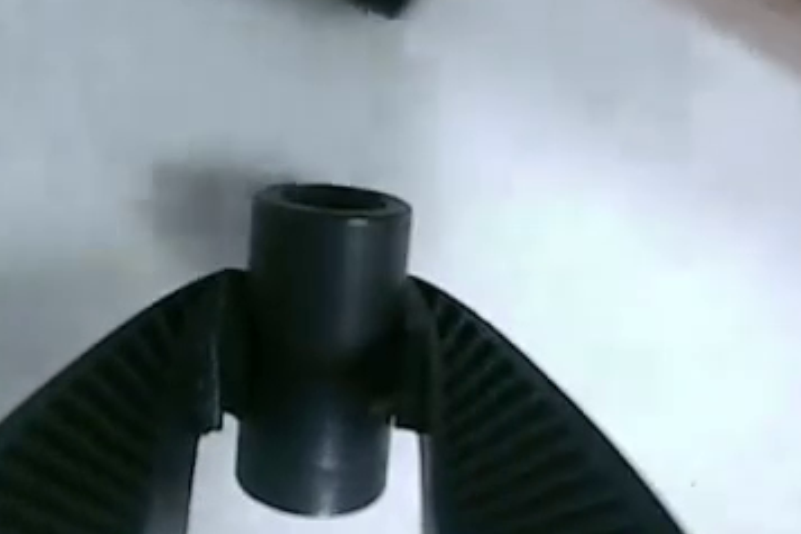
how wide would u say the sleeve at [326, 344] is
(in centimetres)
about 1.8 cm
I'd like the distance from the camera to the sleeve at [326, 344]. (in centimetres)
about 11.6 cm
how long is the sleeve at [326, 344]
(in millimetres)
about 40 mm
